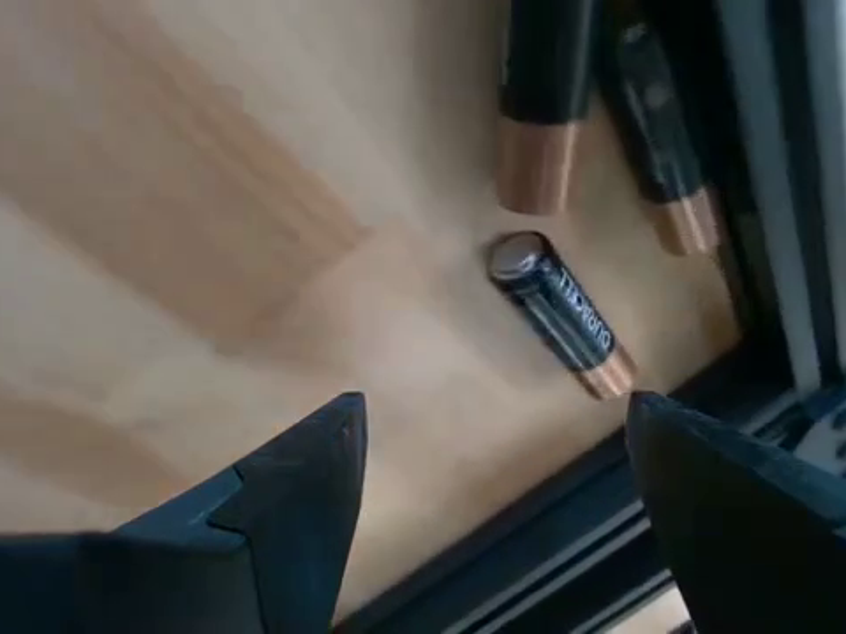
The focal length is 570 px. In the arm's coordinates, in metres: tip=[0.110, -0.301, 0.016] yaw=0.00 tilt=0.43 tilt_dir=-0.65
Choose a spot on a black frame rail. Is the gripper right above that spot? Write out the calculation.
Black frame rail: pixel (617, 511)
Where the gripper would land: (465, 347)
Gap right in the picture ≈ 0.040 m
Gap up in the picture ≈ -0.056 m
Picture right, in the arm's axes = (cos(yaw), sin(yaw)) = (cos(0.00), sin(0.00)) = (1.000, 0.000)
Picture up, in the arm's axes = (-sin(yaw), cos(yaw)) = (0.000, 1.000)
Move = gap right × picture right + gap up × picture up = 0.040 × (1.000, 0.000) + (-0.056) × (0.000, 1.000) = (0.040, -0.056) m
Target = tip + move = (0.110, -0.301) + (0.040, -0.056) = (0.150, -0.357) m
Distance to move = √(0.040² + (-0.056)²) = 0.069 m
Lined up (within 0.02 m)? 0.069 ≥ 0.02, so no
